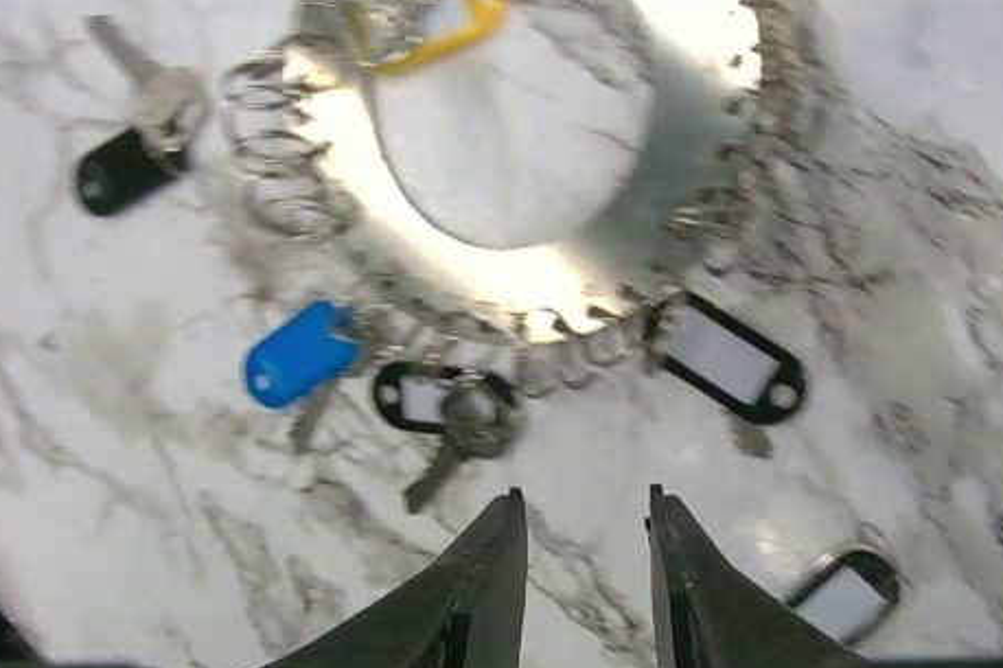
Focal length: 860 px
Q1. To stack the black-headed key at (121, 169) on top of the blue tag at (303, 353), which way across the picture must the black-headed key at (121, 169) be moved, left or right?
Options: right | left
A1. right

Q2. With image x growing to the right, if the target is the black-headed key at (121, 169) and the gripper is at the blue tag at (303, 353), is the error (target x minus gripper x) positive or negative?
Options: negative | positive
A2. negative

